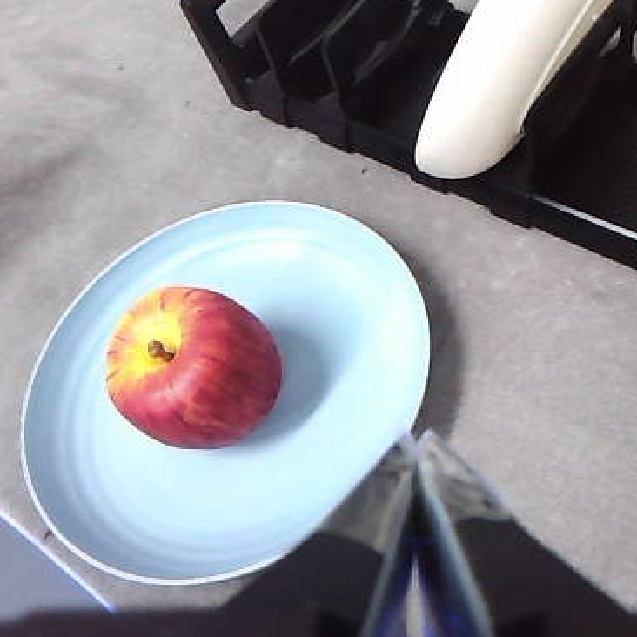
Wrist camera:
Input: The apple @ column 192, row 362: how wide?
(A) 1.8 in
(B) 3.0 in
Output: B
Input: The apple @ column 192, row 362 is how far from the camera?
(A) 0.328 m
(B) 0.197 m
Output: A
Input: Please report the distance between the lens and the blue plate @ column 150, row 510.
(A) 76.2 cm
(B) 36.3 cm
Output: B
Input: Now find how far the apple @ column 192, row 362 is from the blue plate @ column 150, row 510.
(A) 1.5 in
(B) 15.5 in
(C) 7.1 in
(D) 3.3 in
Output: D
